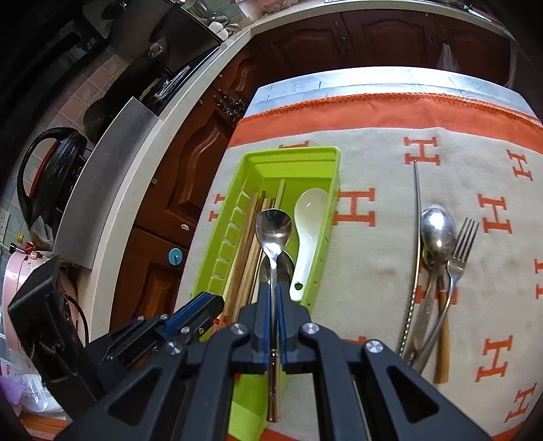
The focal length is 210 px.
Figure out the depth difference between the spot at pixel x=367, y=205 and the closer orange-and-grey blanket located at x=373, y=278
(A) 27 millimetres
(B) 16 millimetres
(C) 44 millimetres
(A) 27 millimetres

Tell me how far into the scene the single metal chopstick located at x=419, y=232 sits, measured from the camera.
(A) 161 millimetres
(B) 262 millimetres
(A) 161 millimetres

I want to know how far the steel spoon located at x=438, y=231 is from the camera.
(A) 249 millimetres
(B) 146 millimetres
(B) 146 millimetres

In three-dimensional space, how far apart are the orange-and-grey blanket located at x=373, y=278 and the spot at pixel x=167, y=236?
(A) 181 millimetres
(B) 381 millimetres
(B) 381 millimetres

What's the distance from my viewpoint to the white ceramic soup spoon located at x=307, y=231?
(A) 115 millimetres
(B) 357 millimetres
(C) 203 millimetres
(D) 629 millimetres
(C) 203 millimetres

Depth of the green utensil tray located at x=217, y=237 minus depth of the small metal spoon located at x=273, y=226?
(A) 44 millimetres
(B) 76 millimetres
(B) 76 millimetres

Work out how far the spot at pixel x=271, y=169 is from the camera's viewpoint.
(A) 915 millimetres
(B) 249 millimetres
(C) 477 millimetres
(B) 249 millimetres

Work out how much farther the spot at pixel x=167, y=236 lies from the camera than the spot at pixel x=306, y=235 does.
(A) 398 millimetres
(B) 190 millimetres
(B) 190 millimetres

